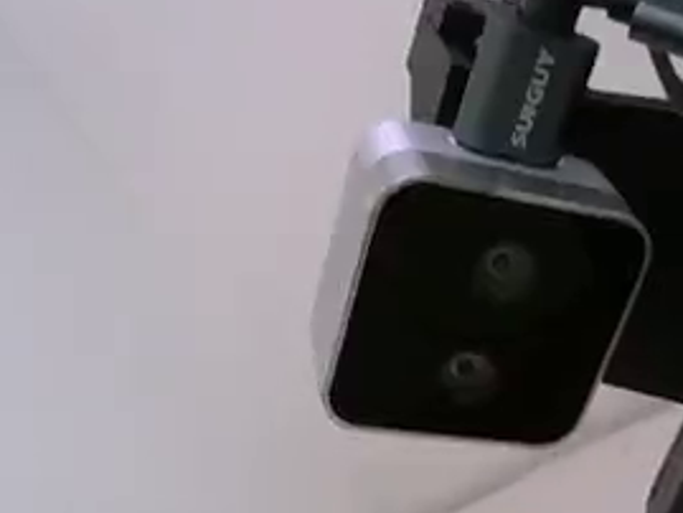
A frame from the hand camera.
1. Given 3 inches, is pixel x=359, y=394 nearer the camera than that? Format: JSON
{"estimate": false}
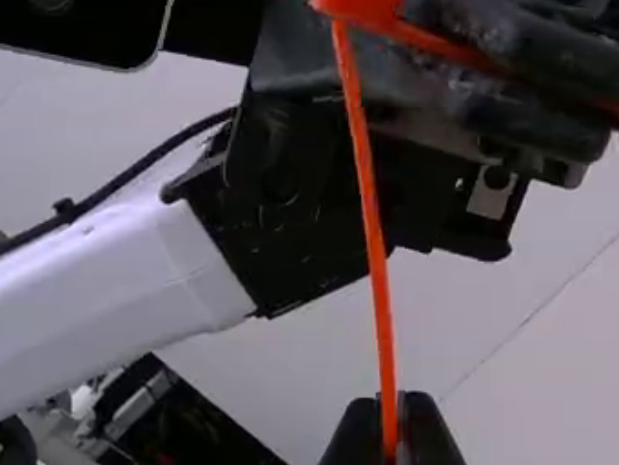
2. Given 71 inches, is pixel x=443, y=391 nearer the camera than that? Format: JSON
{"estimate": true}
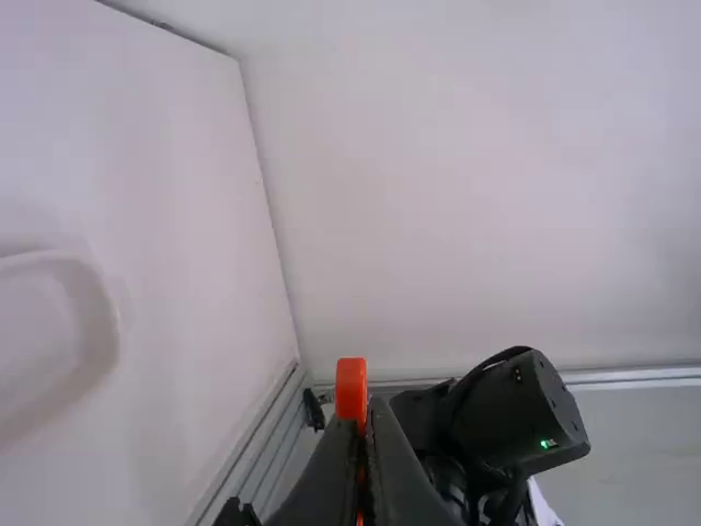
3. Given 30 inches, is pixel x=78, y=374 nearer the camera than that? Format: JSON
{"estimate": true}
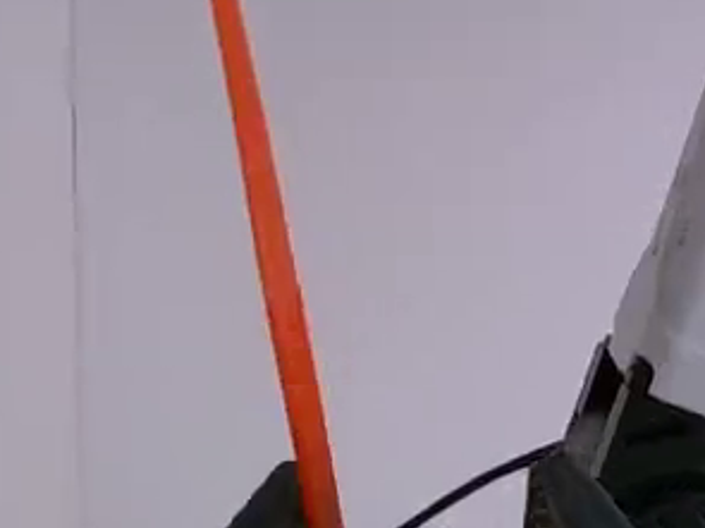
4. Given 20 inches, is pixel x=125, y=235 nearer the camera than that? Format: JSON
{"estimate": false}
